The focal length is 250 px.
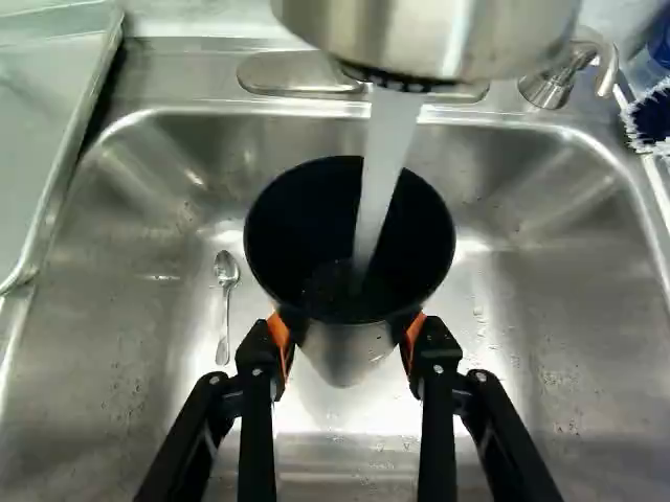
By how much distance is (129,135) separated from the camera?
0.809 feet

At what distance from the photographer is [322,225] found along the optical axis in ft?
0.482

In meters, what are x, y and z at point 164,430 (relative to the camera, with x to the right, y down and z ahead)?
(-0.235, 0.220, 0.322)

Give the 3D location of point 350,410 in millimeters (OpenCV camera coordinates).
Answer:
(7, 208, 349)

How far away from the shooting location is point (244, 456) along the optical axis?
0.088 meters

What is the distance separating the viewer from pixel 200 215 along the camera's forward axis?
0.374 meters

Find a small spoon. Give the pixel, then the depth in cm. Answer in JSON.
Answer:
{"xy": [225, 274], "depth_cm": 39.2}

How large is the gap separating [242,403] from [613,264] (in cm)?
35.7

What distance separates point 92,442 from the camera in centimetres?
23.6

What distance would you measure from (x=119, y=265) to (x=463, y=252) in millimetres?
469

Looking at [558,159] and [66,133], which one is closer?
[66,133]

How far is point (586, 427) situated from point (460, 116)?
36.2cm

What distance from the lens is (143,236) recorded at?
0.292 metres

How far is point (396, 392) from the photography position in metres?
0.357

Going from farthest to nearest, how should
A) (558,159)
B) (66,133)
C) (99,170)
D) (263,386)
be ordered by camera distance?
1. (558,159)
2. (99,170)
3. (66,133)
4. (263,386)

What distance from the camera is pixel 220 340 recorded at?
379 mm

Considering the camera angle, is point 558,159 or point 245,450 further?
point 558,159

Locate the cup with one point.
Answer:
(303,225)

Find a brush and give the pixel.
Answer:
(655, 117)

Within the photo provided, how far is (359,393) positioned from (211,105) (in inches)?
15.46
